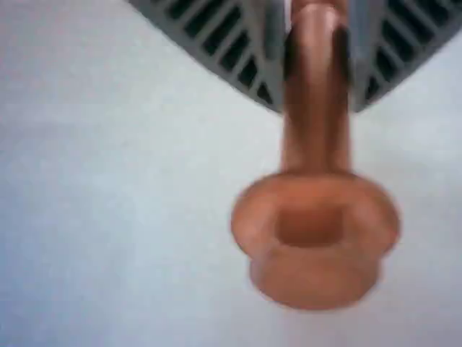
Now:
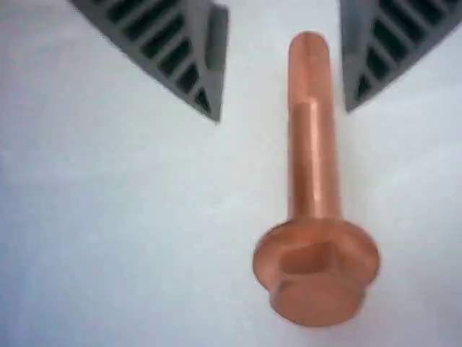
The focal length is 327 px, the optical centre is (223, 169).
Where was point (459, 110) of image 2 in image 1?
out of view
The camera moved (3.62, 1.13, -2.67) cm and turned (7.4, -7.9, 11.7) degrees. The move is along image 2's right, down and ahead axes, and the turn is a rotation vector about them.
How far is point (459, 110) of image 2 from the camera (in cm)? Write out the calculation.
In image 1: out of view, so can't triangulate
Depth by eye ≈ 13.6 cm
